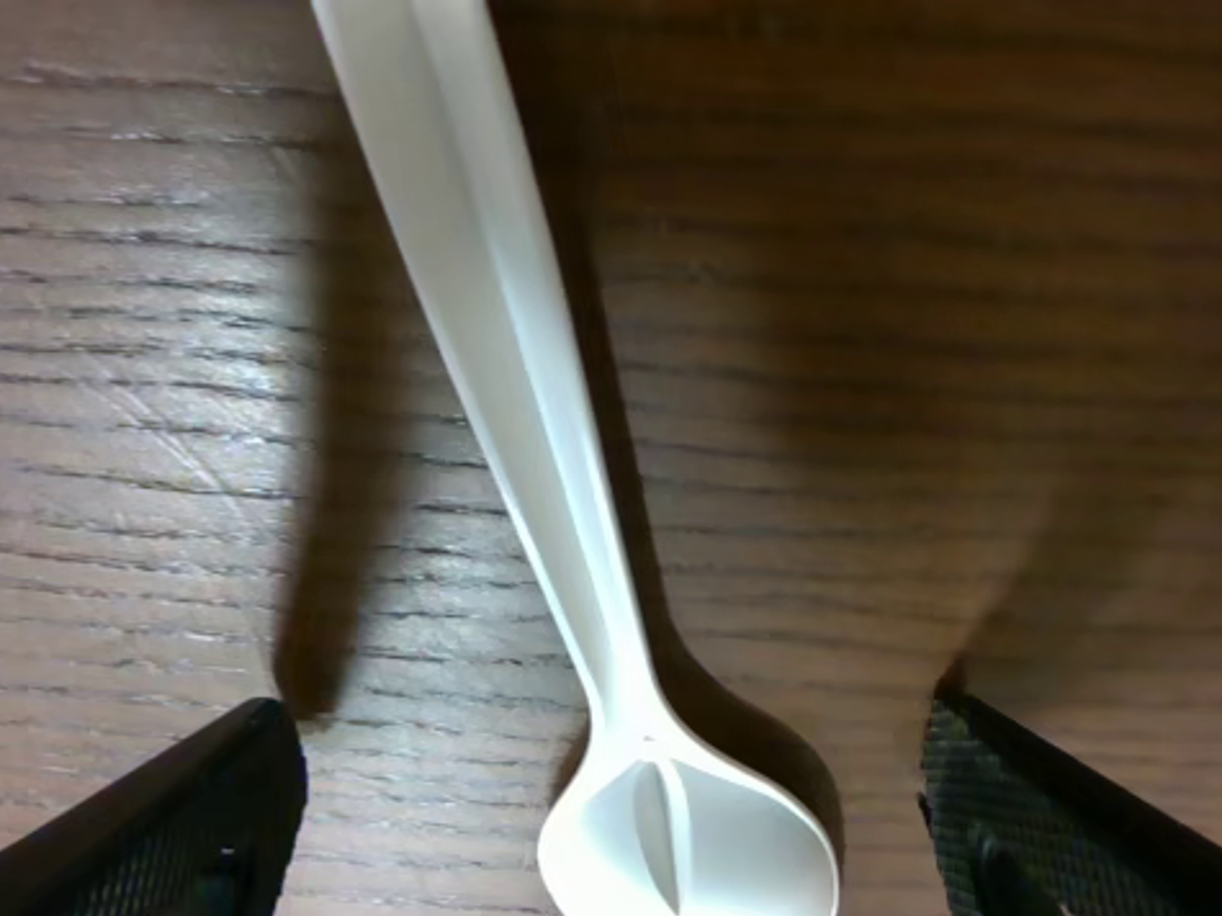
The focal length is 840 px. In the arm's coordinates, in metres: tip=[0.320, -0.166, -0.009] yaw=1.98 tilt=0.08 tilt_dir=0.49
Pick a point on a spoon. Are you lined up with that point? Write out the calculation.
Spoon: pixel (683, 845)
Where the gripper would land: (595, 756)
Offset right in the picture ≈ 0.011 m
Offset up in the picture ≈ -0.015 m
Picture right, in the arm's axes = (cos(yaw), sin(yaw)) = (cos(1.98), sin(1.98)) = (-0.398, 0.917)
Picture up, in the arm's axes = (-sin(yaw), cos(yaw)) = (-0.917, -0.398)
Move = offset right × picture right + offset up × picture up = 0.011 × (-0.398, 0.917) + (-0.015) × (-0.917, -0.398) = (0.009, 0.016) m
Target = tip + move = (0.320, -0.166) + (0.009, 0.016) = (0.329, -0.150) m
Distance to move = √(0.009² + 0.016²) = 0.018 m
Lined up (within 0.02 m)? 0.018 < 0.02, so yes
